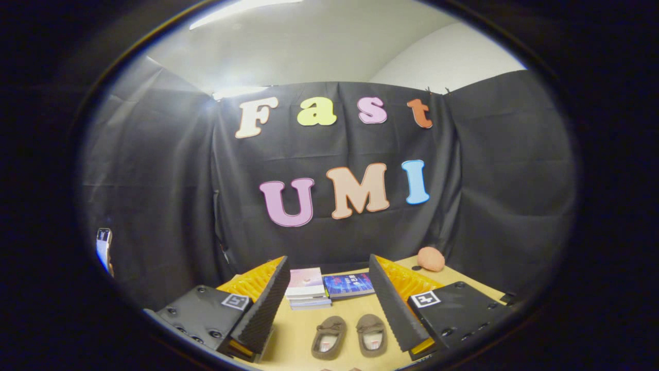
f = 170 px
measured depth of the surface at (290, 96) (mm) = 954
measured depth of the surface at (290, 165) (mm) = 940
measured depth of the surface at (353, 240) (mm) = 952
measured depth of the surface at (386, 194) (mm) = 972
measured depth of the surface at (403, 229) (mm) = 965
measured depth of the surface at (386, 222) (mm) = 965
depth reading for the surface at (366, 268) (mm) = 945
